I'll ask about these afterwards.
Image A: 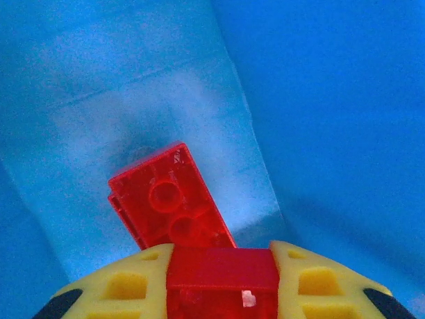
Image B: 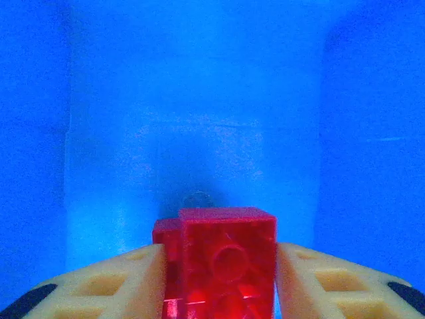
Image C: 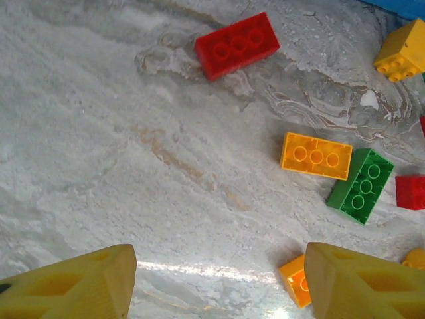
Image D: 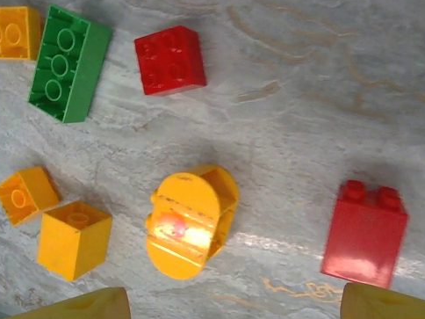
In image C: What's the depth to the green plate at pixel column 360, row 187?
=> ~9.2 in
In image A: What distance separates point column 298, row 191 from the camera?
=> ~5.3 in
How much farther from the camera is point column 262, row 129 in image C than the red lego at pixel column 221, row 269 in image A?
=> 6.5 in
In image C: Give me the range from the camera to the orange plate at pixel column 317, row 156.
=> ~9.0 in
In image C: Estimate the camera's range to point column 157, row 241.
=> ~8.7 in
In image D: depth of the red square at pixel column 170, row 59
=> ~7.5 in
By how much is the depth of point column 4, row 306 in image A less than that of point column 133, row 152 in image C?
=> 4.6 in
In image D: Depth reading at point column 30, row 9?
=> ~8.7 in
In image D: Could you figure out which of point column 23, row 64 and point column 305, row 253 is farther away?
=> point column 23, row 64
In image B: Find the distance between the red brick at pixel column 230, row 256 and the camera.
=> ~3.3 in
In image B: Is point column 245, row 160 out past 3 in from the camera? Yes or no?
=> yes
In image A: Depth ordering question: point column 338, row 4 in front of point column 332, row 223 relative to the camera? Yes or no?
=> yes
